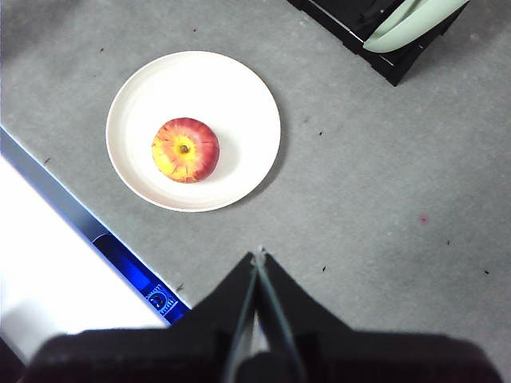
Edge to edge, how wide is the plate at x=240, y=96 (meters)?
Looks like 0.201 meters.
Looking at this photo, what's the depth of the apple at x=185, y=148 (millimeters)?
I'd estimate 374 millimeters.
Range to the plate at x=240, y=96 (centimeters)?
Estimated at 44.6 centimeters.
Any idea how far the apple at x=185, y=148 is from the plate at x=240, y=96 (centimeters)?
Roughly 11.6 centimeters.
